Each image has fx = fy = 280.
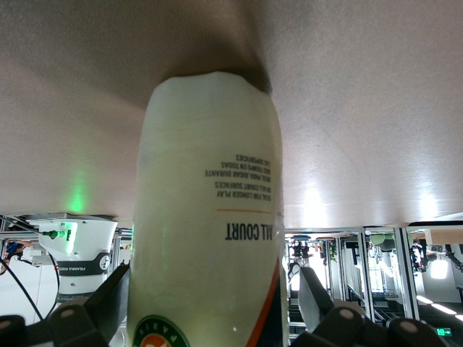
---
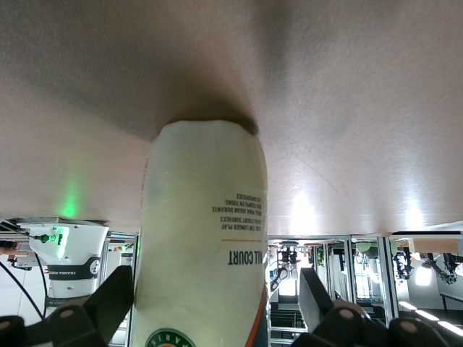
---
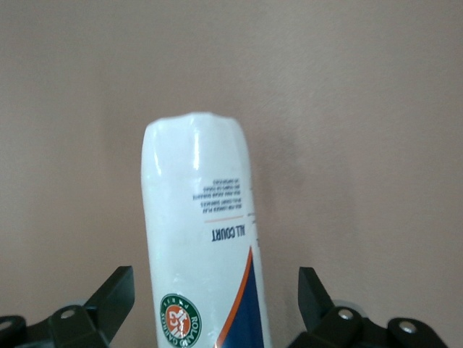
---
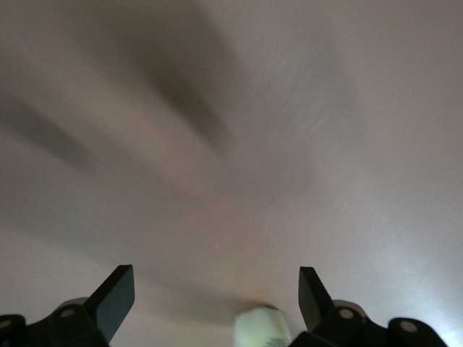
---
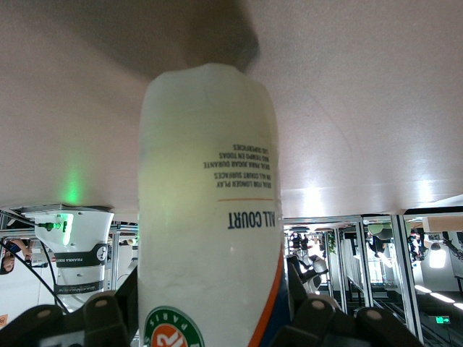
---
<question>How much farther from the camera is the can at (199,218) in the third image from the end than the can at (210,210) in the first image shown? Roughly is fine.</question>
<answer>5 cm</answer>
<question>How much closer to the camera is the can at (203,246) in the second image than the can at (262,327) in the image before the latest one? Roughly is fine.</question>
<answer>22 cm</answer>
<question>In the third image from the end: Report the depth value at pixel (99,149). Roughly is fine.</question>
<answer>24 cm</answer>
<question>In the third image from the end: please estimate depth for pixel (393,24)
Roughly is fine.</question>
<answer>21 cm</answer>
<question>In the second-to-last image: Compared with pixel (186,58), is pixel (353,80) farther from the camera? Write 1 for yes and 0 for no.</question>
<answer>1</answer>
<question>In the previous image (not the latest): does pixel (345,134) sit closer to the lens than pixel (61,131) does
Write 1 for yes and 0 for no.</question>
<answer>0</answer>
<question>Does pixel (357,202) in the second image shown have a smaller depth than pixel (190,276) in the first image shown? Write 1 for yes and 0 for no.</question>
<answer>0</answer>
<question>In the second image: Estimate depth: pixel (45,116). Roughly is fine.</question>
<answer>15 cm</answer>
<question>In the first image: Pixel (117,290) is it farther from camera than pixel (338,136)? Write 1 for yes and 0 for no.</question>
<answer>0</answer>
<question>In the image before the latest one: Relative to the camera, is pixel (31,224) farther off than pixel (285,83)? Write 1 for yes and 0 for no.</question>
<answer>1</answer>
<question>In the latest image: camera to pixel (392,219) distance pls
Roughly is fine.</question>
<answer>138 cm</answer>
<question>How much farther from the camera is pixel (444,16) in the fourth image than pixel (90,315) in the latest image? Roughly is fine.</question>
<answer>5 cm</answer>
